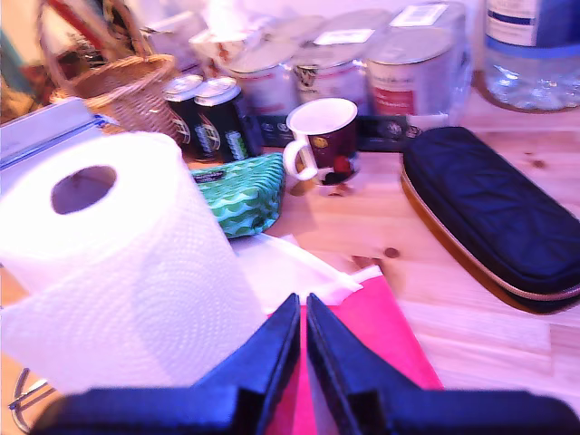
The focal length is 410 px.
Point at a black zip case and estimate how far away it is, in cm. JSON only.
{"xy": [489, 212], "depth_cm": 35.7}
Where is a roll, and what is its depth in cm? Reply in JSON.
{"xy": [118, 264], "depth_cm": 16.6}
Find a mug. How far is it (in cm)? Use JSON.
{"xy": [322, 137], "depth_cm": 46.2}
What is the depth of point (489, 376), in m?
0.296
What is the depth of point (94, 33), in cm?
75.5
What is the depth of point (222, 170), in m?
0.564
